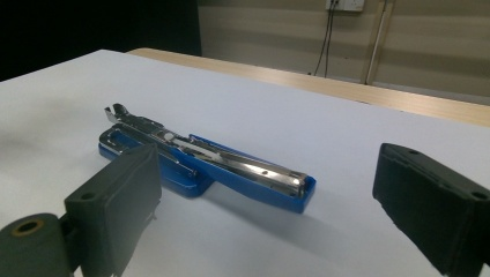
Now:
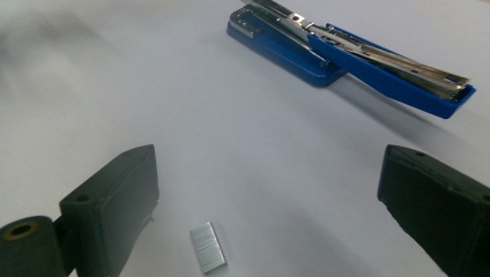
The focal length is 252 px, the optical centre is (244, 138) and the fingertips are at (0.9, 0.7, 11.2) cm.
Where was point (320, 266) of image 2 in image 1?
out of view
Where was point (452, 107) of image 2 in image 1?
[301, 203]
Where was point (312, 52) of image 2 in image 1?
[180, 164]
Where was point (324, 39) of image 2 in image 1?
[185, 151]
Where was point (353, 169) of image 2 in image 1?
out of view
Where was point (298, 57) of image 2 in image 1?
[169, 170]
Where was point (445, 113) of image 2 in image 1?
[298, 209]
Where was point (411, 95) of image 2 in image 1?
[269, 195]
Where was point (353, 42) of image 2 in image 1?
[212, 150]
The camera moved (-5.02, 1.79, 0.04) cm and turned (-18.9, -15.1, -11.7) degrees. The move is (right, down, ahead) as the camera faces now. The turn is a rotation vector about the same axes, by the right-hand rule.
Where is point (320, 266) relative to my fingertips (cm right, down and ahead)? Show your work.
In image 1: out of view, so can't triangulate
Estimated depth ≈ 13.2 cm
Right of the camera = (x − centre x) × depth / focal length = (320 − 244) × 13.2 / 252 = 4.0 cm
Down from the camera = (y − centre y) × depth / focal length = (266 − 138) × 13.2 / 252 = 6.7 cm
Offset = (right, down, depth) − fingertips = (4.0, 6.7, 13.2) − (0.9, 0.7, 11.2) = (3.1, 6.0, 2.0) cm
Between the fingers? no
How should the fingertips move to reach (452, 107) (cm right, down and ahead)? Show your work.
In image 1: (301, 203)
Lens distortion: small
With the camera's turn undone = (301, 203) rotated by (18.9, 15.1, 11.7) degrees = (366, 138)
Disparity in x = 366 − 452 = -86 px
Pixels from centre = 366 − 244 = 122 px
Depth = (focal length × move right − pixels from centre × move ahead) / disparity = (252 × (-5.02) − 122 × 0.04) / (-86) = (-1265.04 − 4.88) / (-86) = -1269.92 / (-86) = 14.8 cm
Right of the camera = (x − centre x) × depth / focal length = (452 − 244) × 14.8 / 252 = 12.2 cm
Down from the camera = (y − centre y) × depth / focal length = (107 − 138) × 14.8 / 252 = -1.8 cm
Offset = (right, down, depth) − fingertips = (12.2, -1.8, 14.8) − (0.9, 0.7, 11.2) = (11.3, -2.5, 3.6) cm
Between the fingers? no
